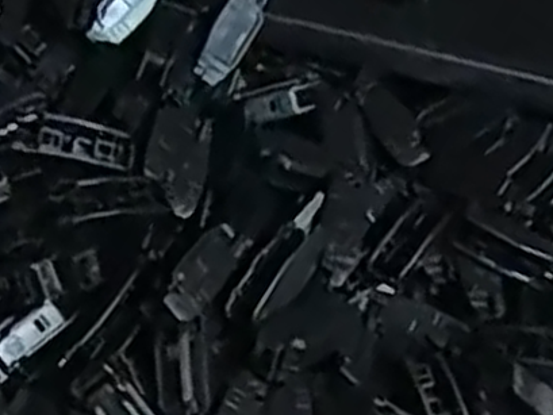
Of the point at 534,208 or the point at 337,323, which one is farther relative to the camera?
the point at 534,208

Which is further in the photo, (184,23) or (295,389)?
(184,23)

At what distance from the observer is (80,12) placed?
0.430 m

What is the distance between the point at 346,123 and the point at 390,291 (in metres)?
0.078

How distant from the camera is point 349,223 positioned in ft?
1.358

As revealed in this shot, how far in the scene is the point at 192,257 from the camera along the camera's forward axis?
14.39 inches

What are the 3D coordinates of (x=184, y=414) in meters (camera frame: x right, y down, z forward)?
(-0.033, 0.073, 0.350)

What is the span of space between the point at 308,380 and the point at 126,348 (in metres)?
0.069

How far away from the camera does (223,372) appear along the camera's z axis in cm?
36.1

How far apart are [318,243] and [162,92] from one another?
0.296 feet

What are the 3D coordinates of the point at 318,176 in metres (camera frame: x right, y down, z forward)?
(0.017, -0.013, 0.413)

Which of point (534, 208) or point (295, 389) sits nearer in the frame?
point (295, 389)

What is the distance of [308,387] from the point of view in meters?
0.367

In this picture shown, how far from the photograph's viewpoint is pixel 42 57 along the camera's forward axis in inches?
17.01

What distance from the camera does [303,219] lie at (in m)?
0.403

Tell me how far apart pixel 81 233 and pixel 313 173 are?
103mm

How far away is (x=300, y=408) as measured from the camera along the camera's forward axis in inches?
14.21

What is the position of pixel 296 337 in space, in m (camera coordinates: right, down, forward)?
(0.008, 0.049, 0.371)

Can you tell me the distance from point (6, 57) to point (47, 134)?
0.194ft

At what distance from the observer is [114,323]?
0.368 m

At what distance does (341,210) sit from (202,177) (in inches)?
2.35
